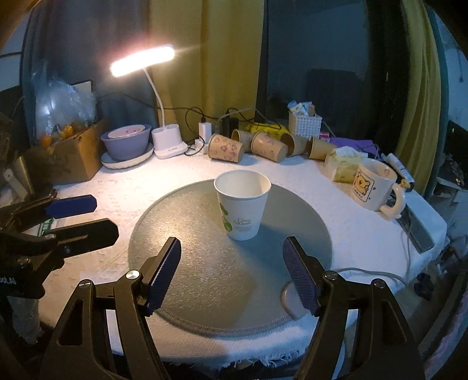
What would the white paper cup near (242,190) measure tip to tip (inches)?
3.8 inches
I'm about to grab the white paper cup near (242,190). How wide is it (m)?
0.061 metres
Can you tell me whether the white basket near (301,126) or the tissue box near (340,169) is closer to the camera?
the tissue box
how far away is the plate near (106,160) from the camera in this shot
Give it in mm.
441 millimetres
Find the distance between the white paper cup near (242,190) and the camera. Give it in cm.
26.2 centimetres
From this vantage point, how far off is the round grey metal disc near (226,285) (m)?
0.192 metres
